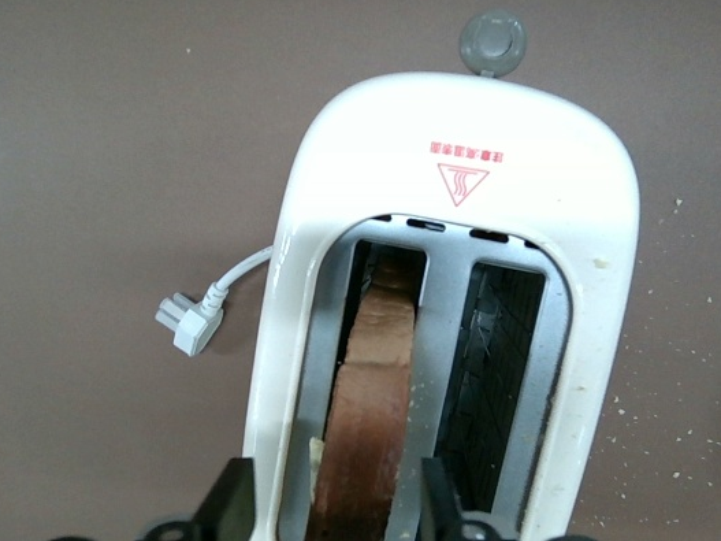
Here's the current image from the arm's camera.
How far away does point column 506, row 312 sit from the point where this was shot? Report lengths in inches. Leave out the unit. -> 8
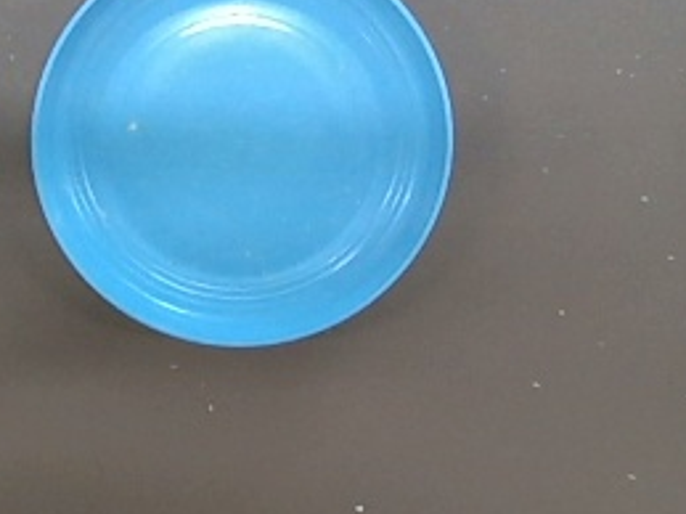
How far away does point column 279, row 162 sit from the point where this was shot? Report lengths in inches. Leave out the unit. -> 20
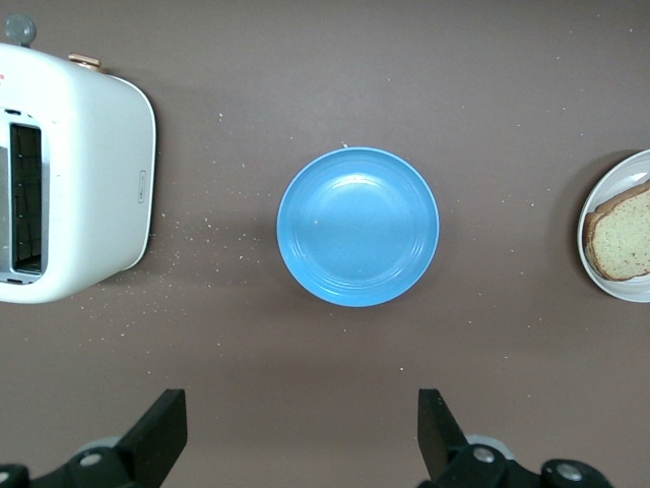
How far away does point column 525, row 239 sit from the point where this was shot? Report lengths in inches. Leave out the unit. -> 20
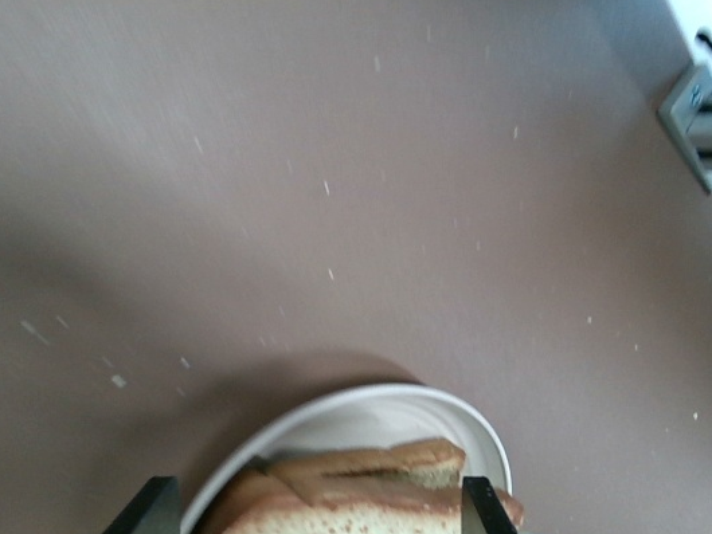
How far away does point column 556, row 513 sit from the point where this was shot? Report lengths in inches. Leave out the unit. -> 14
